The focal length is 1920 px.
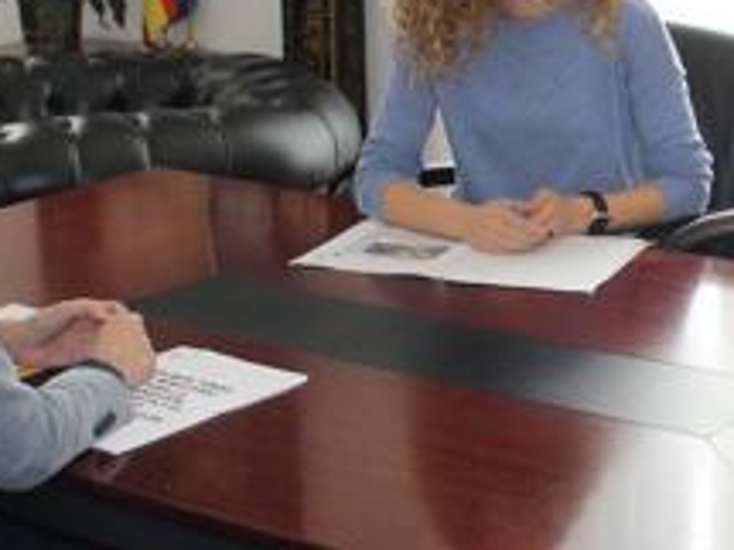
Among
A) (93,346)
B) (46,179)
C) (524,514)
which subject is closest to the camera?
(524,514)

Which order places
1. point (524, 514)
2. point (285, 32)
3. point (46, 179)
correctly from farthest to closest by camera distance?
point (285, 32), point (46, 179), point (524, 514)

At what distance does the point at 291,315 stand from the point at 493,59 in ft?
2.42

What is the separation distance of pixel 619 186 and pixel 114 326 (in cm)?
105

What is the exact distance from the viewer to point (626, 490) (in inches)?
71.1

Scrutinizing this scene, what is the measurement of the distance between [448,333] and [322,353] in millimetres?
159

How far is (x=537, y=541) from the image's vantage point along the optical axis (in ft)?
5.59

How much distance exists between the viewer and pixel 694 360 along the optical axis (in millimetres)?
2168

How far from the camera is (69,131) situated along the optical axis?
3.81 meters

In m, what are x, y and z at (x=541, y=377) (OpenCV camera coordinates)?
(0.19, 0.11, 2.13)

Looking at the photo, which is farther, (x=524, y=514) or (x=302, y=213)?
(x=302, y=213)

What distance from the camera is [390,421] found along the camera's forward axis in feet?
6.60

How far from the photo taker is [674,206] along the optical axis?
2.89 m

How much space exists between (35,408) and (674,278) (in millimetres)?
946

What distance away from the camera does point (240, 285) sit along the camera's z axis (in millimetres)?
2528

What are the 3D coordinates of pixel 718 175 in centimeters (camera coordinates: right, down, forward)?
(57, -16, 310)

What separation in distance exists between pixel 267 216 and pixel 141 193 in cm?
26

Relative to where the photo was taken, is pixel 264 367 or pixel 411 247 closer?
pixel 264 367

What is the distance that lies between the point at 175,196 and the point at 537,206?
2.12ft

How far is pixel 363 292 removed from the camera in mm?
2485

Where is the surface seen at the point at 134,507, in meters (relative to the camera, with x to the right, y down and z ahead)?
(-0.22, 0.22, 1.87)

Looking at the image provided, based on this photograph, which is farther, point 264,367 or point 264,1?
point 264,1

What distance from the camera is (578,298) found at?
2.42 m
